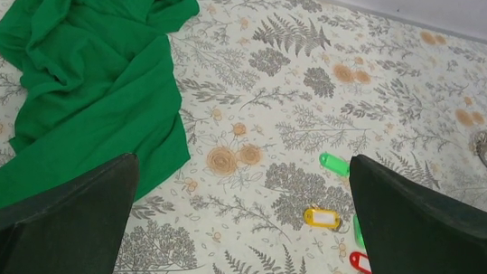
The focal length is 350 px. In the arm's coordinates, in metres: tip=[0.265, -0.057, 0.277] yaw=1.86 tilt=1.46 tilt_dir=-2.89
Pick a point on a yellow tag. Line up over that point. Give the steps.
Yellow tag: at (315, 217)
Going straight down, the gripper lands at: (161, 266)
Error right in the picture ≈ 0.183 m
Error up in the picture ≈ 0.068 m
Picture right, in the arm's axes = (cos(yaw), sin(yaw)) = (cos(1.86), sin(1.86)) = (-0.285, 0.958)
Picture up, in the arm's axes = (-sin(yaw), cos(yaw)) = (-0.958, -0.285)
Move = error right × picture right + error up × picture up = 0.183 × (-0.285, 0.958) + 0.068 × (-0.958, -0.285) = (-0.117, 0.156) m
Target = tip + move = (0.265, -0.057) + (-0.117, 0.156) = (0.148, 0.099) m
Length of the move = √((-0.117)² + 0.156²) = 0.195 m
Already lined up (within 0.02 m)? 0.195 ≥ 0.02, so no
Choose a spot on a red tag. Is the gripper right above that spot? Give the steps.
Red tag: at (360, 260)
Going straight down, the gripper lands at: (161, 266)
Error right in the picture ≈ 0.241 m
Error up in the picture ≈ 0.019 m
Picture right, in the arm's axes = (cos(yaw), sin(yaw)) = (cos(1.86), sin(1.86)) = (-0.285, 0.958)
Picture up, in the arm's axes = (-sin(yaw), cos(yaw)) = (-0.958, -0.285)
Move = error right × picture right + error up × picture up = 0.241 × (-0.285, 0.958) + 0.019 × (-0.958, -0.285) = (-0.087, 0.225) m
Target = tip + move = (0.265, -0.057) + (-0.087, 0.225) = (0.178, 0.168) m
Length of the move = √((-0.087)² + 0.225²) = 0.241 m
Lined up (within 0.02 m)? 0.241 ≥ 0.02, so no
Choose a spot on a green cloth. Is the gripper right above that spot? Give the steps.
Green cloth: at (84, 36)
Going straight down, the gripper lands at: (161, 266)
Error right in the picture ≈ -0.128 m
Error up in the picture ≈ 0.235 m
Picture right, in the arm's axes = (cos(yaw), sin(yaw)) = (cos(1.86), sin(1.86)) = (-0.285, 0.958)
Picture up, in the arm's axes = (-sin(yaw), cos(yaw)) = (-0.958, -0.285)
Move = error right × picture right + error up × picture up = -0.128 × (-0.285, 0.958) + 0.235 × (-0.958, -0.285) = (-0.189, -0.190) m
Target = tip + move = (0.265, -0.057) + (-0.189, -0.190) = (0.076, -0.247) m
Length of the move = √((-0.189)² + (-0.190)²) = 0.268 m
Lined up (within 0.02 m)? 0.268 ≥ 0.02, so no
